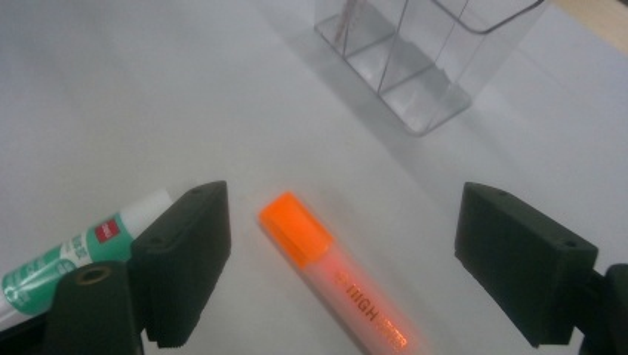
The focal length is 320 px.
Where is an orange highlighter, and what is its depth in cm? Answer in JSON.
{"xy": [387, 335], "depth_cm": 15.2}
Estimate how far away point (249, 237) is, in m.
0.19
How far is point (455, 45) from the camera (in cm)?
15.3
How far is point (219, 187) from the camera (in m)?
0.09
